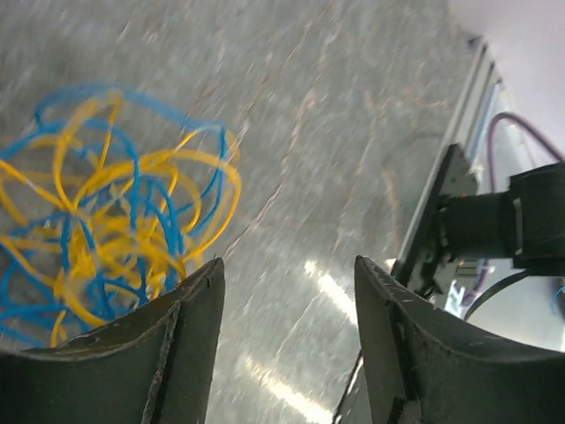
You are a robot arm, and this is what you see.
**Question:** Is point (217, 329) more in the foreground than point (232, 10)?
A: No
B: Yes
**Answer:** B

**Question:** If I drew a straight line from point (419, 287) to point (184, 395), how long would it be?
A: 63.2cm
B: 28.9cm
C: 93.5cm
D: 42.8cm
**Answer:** B

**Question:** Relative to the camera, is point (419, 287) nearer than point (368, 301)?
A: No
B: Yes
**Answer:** A

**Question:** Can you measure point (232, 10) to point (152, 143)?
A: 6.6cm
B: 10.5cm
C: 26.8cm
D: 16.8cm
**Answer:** B

